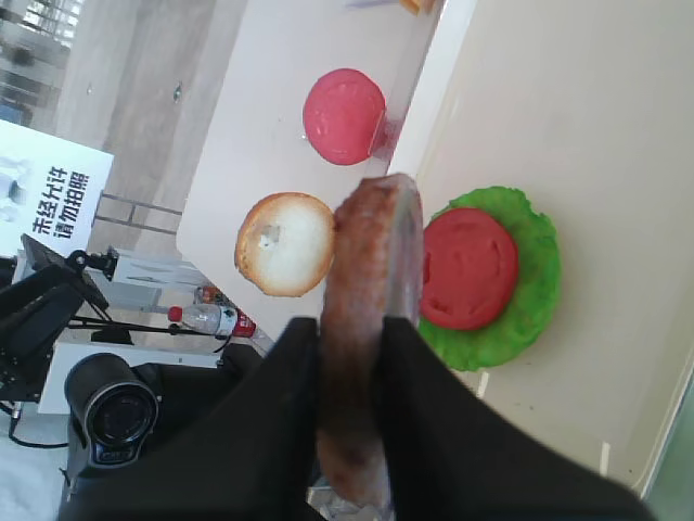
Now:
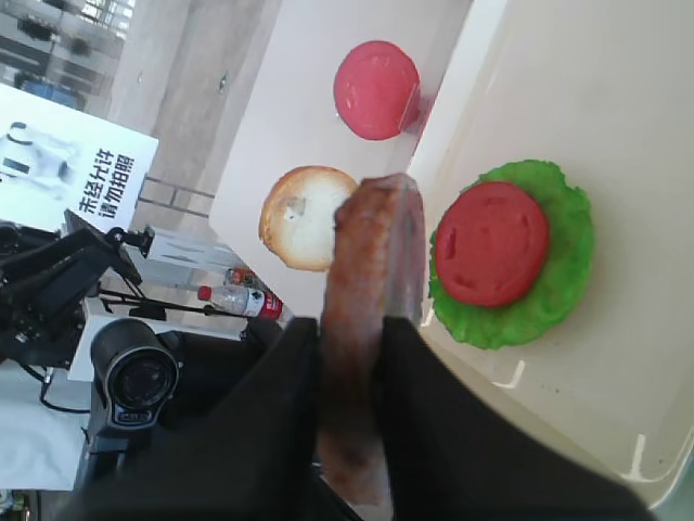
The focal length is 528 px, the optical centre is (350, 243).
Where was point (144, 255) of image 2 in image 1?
[109, 278]
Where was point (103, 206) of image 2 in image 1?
[58, 226]
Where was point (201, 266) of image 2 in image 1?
[168, 286]
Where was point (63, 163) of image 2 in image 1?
[13, 183]
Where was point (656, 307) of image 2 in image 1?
[620, 325]
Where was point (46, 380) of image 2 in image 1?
[14, 415]
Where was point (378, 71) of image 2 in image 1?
[345, 100]
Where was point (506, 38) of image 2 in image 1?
[466, 67]
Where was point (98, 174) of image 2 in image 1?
[51, 193]
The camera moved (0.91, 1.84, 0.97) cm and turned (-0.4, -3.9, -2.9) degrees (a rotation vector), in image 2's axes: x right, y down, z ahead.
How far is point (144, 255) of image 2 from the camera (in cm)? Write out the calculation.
Match in image 1: (109, 278)
Lens distortion: small
With the camera's turn undone = (109, 278) rotated by (0.4, 3.9, 2.9) degrees = (150, 262)
Disparity in y = 262 - 255 = 7 px, too small to triangulate
Estimated depth ≈ 132.9 cm
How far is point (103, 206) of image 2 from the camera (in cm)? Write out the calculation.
Match in image 1: (58, 226)
Lens distortion: small
With the camera's turn undone = (58, 226) rotated by (0.4, 3.9, 2.9) degrees = (104, 210)
Disparity in y = 210 - 206 = 4 px, too small to triangulate
Estimated depth ≈ 284.8 cm
